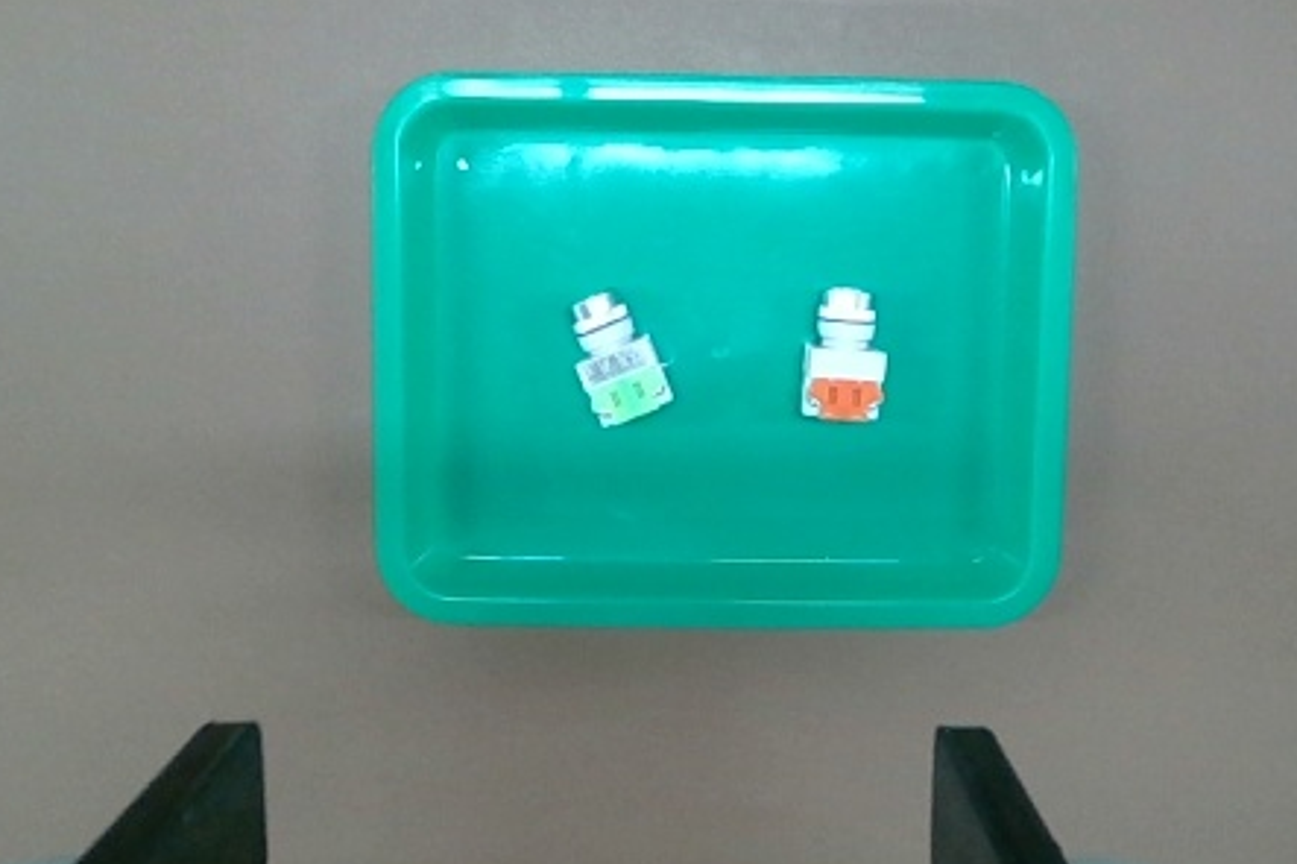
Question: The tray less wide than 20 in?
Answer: Yes.

